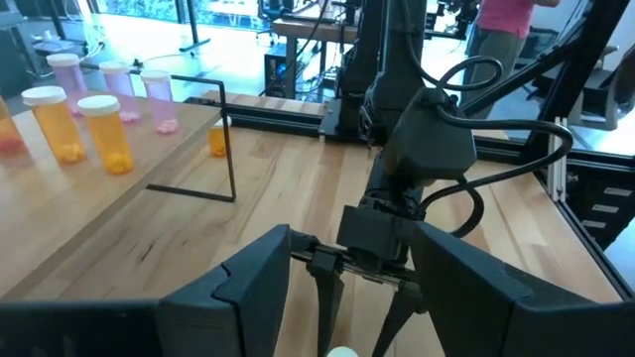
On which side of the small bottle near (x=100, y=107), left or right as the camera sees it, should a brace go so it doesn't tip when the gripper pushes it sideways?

Left

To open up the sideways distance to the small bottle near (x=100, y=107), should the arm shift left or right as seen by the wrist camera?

Right

